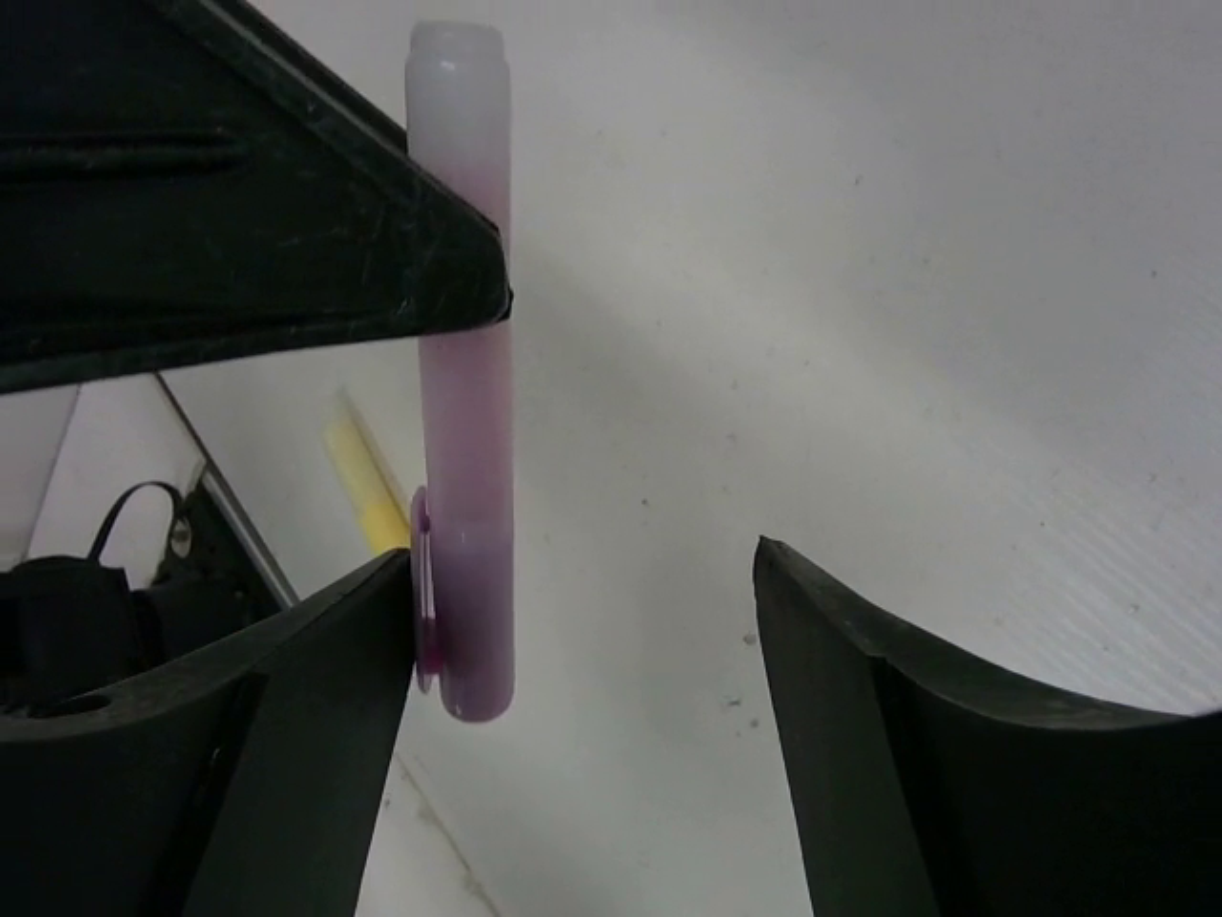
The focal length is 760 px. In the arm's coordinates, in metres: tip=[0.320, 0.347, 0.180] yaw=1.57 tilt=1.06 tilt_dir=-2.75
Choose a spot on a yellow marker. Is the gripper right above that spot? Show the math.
Yellow marker: pixel (379, 514)
Spot straight below the gripper: (588, 561)
Error right in the picture ≈ -0.239 m
Error up in the picture ≈ 0.009 m
Picture right, in the arm's axes = (cos(yaw), sin(yaw)) = (cos(1.57), sin(1.57)) = (0.001, 1.000)
Picture up, in the arm's axes = (-sin(yaw), cos(yaw)) = (-1.000, 0.001)
Move = error right × picture right + error up × picture up = -0.239 × (0.001, 1.000) + 0.009 × (-1.000, 0.001) = (-0.009, -0.239) m
New position = tip + move = (0.320, 0.347) + (-0.009, -0.239) = (0.311, 0.108) m
Distance to move = √((-0.009)² + (-0.239)²) = 0.239 m
Lined up (within 0.02 m)? 0.239 ≥ 0.02, so no
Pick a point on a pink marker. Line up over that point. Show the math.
Pink marker: pixel (455, 62)
Spot straight below the gripper: (588, 561)
Error right in the picture ≈ 0.021 m (measured in the arm's xy plane; from this camera angle, the point appears left of the landing spot)
Error up in the picture ≈ 0.066 m
Picture right, in the arm's axes = (cos(yaw), sin(yaw)) = (cos(1.57), sin(1.57)) = (0.001, 1.000)
Picture up, in the arm's axes = (-sin(yaw), cos(yaw)) = (-1.000, 0.001)
Move = error right × picture right + error up × picture up = 0.021 × (0.001, 1.000) + 0.066 × (-1.000, 0.001) = (-0.066, 0.021) m
New position = tip + move = (0.320, 0.347) + (-0.066, 0.021) = (0.254, 0.368) m
Distance to move = √((-0.066)² + 0.021²) = 0.069 m
Lined up to begin with (within 0.02 m)? 0.069 ≥ 0.02, so no
